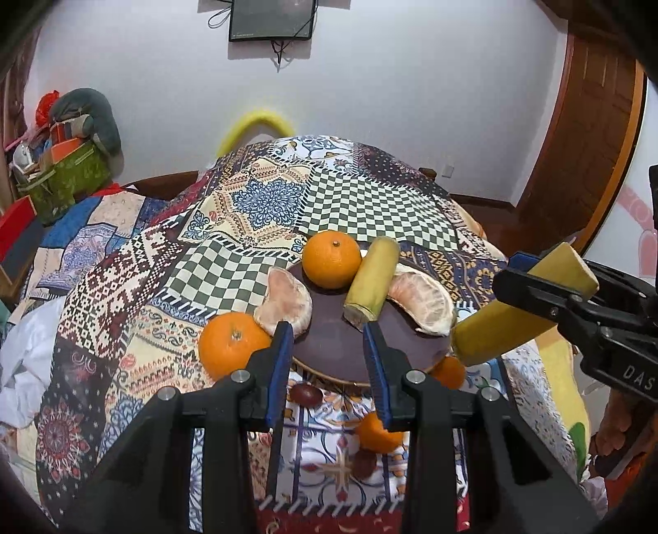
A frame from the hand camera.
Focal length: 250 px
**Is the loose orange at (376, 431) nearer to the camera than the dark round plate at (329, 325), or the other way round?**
The loose orange.

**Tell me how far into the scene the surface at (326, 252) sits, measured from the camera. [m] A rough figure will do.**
~0.26 m.

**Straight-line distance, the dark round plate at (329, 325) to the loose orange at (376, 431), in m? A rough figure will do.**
~0.12 m.

